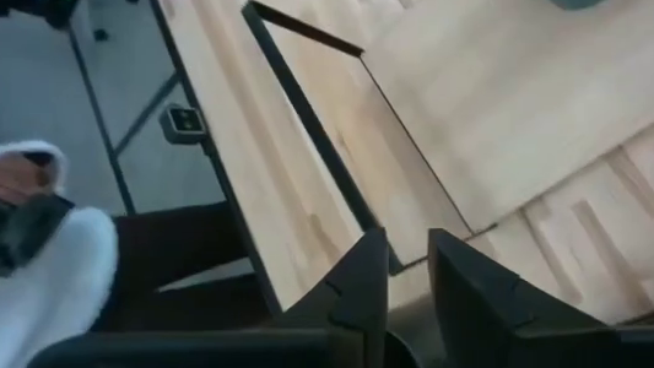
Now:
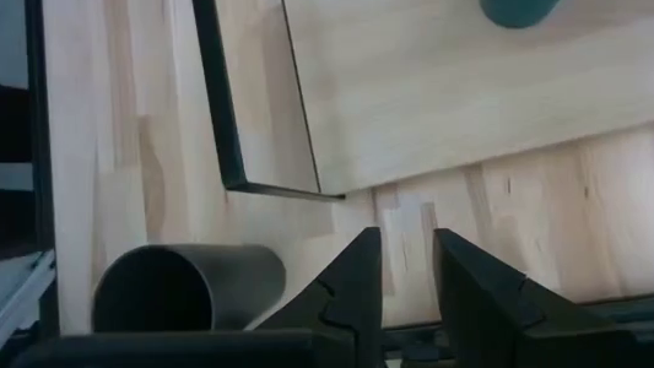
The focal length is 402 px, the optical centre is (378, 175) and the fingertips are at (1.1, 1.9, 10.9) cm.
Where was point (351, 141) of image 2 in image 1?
[481, 176]
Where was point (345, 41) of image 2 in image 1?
[439, 91]
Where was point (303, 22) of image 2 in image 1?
[399, 91]
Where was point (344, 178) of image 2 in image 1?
[488, 211]
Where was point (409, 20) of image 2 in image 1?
[490, 44]
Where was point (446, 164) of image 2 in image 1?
[582, 163]
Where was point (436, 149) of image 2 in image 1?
[563, 153]
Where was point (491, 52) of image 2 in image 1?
[579, 37]
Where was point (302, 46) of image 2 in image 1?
[405, 110]
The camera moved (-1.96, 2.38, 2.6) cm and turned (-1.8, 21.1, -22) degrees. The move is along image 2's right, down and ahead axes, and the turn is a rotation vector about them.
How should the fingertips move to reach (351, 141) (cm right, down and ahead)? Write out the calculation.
Same point in image 1: (481, 176)
Lens distortion: small
Without the rotation = (481, 176) rotated by (1.8, -21.1, 22) degrees = (329, 173)
Parallax in y = 173 - 141 = 32 px
Pixels from centre = 173 - 175 = -2 px
Depth = (focal length · move down - pixels from centre · move ahead) / parallax = (402 · 2.38 - (-2) · 2.6) / 32 = (956.76 - (-5.2)) / 32 = 961.96 / 32 = 30.1 cm
Right of the camera = (x - centre x) · depth / focal length = (351 - 378) · 30.1 / 402 = -2.0 cm
Down from the camera = (y - centre y) · depth / focal length = (141 - 175) · 30.1 / 402 = -2.5 cm
Offset = (right, down, depth) - fingertips = (-2.0, -2.5, 30.1) - (1.1, 1.9, 10.9) = (-3.1, -4.4, 19.2) cm
Between the fingers? no
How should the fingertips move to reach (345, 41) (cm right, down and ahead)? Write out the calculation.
Same point in image 1: (439, 91)
Lens distortion: small
Without the rotation = (439, 91) rotated by (1.8, -21.1, 22) degrees = (323, 79)
Parallax in y = 79 - 41 = 38 px
Pixels from centre = 79 - 175 = -96 px
Depth = (focal length · move down - pixels from centre · move ahead) / parallax = (402 · 2.38 - (-96) · 2.6) / 38 = (956.76 - (-249.6)) / 38 = 1206.36 / 38 = 31.7 cm
Right of the camera = (x - centre x) · depth / focal length = (345 - 378) · 31.7 / 402 = -2.6 cm
Down from the camera = (y - centre y) · depth / focal length = (41 - 175) · 31.7 / 402 = -10.6 cm
Offset = (right, down, depth) - fingertips = (-2.6, -10.6, 31.7) - (1.1, 1.9, 10.9) = (-3.7, -12.5, 20.8) cm
Between the fingers? no
